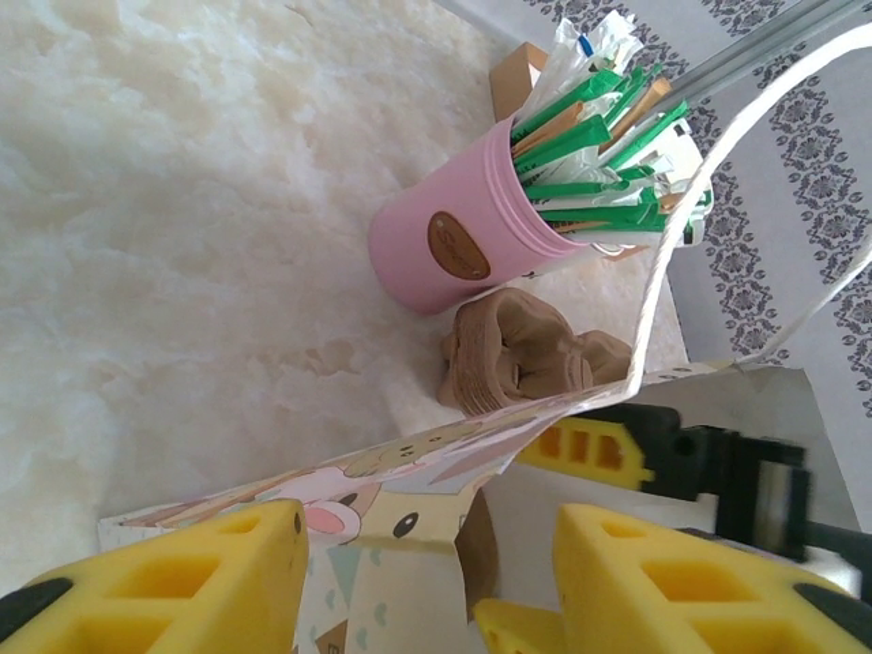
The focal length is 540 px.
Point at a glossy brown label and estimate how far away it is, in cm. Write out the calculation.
Position in the image: (455, 251)
Edges: (431, 219), (476, 280)
Size in the image = sqrt((476 - 431)^2 + (280 - 219)^2) = 76 px
Physical size: about 5.5 cm
Depth = focal length * physical size / size in the image = 540 * 5.5 / 76 = 39.1 cm
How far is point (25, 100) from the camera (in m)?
0.306
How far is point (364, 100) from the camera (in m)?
0.487
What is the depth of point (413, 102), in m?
0.531
